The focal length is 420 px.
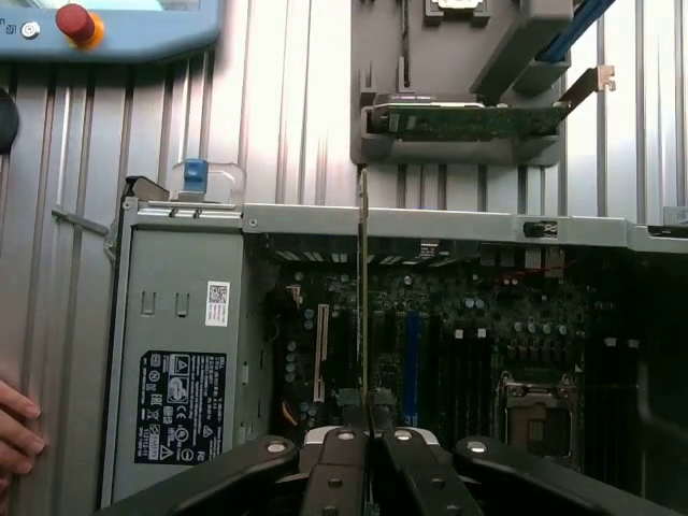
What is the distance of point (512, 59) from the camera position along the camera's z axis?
13.29 inches

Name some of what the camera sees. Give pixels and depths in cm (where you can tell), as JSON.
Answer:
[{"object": "ram", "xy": [363, 280]}, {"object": "red button", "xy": [74, 23], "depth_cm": 37.0}]

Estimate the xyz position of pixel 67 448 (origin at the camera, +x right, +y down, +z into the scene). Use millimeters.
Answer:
(-263, 177, 400)

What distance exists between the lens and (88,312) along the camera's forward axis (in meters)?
0.407

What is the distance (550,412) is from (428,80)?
335 mm

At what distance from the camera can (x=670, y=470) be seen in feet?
1.131

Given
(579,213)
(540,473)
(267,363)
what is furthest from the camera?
(579,213)

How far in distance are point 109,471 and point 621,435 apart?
412 millimetres

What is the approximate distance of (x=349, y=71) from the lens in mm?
424

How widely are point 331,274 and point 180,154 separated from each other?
7.67 inches

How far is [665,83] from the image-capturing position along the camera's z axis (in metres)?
0.425

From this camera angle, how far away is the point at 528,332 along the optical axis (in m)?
0.388

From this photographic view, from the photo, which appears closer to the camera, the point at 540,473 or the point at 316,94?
the point at 540,473

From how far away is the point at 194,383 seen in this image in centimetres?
24.3

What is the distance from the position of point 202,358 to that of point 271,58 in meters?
0.320

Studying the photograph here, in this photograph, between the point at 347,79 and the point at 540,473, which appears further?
the point at 347,79

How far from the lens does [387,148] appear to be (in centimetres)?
40.4

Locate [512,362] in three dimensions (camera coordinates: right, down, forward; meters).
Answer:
(0.155, 0.091, 0.386)
